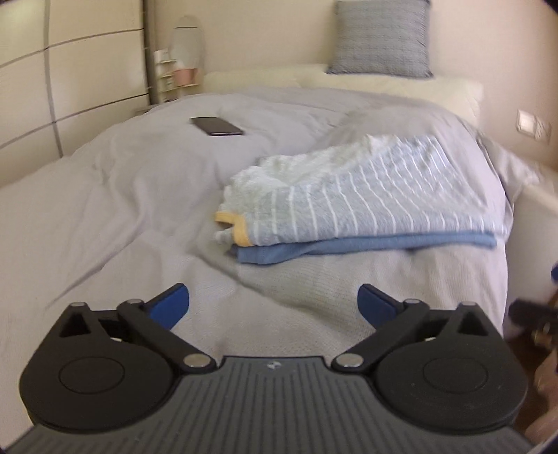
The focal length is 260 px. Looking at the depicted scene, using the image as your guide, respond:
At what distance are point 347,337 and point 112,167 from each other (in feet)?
1.891

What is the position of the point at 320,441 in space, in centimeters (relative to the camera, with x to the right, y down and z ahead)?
(0.8, 4.0, 3.6)

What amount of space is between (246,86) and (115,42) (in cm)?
141.6

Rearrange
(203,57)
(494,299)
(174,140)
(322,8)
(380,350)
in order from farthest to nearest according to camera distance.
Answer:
(203,57)
(322,8)
(174,140)
(494,299)
(380,350)

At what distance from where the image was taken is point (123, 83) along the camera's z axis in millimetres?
1639

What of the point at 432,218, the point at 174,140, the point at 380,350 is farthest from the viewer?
the point at 174,140

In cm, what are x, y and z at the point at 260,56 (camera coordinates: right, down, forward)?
(-8.7, -94.8, 121.6)

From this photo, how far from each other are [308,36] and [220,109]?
767 millimetres

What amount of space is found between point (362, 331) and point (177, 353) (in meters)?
0.145

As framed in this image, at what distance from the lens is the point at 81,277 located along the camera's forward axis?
0.248 metres

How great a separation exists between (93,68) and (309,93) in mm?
1799

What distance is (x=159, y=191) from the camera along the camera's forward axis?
38.9 cm

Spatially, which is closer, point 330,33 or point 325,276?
point 325,276

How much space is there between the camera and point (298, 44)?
1.062 meters

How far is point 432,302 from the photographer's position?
0.564 ft

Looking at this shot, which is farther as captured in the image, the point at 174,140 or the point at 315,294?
the point at 174,140

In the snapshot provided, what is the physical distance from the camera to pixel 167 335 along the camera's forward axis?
73 mm

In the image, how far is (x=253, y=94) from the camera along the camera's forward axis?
842 millimetres

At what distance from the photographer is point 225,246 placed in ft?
0.928

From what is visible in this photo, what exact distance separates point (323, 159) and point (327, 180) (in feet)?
0.260

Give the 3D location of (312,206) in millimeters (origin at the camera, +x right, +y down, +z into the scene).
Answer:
(37, -22, 263)

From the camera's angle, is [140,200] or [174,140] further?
[174,140]

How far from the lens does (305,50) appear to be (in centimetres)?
105.7
